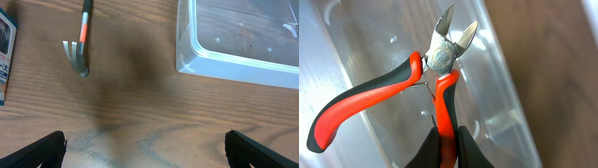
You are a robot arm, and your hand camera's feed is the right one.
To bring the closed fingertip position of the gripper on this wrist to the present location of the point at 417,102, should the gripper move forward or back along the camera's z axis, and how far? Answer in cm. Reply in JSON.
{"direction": "forward", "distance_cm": 13.6}

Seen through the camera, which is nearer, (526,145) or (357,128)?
(357,128)

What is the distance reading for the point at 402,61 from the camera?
227mm

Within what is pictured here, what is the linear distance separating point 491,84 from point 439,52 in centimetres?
20.1

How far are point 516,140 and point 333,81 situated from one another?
305 mm

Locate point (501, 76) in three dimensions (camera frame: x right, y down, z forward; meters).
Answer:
(0.093, -0.012, 0.261)

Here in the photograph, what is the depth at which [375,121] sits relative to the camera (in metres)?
0.22

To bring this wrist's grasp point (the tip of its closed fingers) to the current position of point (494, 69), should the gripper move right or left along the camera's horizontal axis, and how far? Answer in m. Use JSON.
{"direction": "right", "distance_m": 0.080}

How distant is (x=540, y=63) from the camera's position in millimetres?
277

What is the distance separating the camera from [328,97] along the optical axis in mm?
207

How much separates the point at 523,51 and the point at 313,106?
1.103 feet

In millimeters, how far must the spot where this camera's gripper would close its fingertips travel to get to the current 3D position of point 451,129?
18

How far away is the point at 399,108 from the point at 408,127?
0.03m

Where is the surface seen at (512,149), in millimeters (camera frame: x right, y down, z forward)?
(115, 116, 265)

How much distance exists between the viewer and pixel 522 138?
0.27 m

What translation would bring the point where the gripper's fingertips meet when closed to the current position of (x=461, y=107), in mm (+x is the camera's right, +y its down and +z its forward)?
(22, 5, 151)

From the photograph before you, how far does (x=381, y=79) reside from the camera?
0.08m

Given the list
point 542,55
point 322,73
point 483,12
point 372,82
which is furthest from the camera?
point 542,55

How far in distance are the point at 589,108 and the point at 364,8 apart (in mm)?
441

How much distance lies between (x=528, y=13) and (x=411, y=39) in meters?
0.21

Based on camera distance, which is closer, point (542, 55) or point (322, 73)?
point (322, 73)

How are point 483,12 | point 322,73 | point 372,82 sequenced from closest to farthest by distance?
point 372,82 → point 322,73 → point 483,12

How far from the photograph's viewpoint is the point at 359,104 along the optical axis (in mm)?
80

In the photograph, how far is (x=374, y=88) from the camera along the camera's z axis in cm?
7.8

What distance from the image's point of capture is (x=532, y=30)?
10.74 inches

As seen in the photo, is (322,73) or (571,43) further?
(571,43)

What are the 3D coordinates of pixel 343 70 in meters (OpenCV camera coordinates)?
(-0.144, -0.018, 0.211)
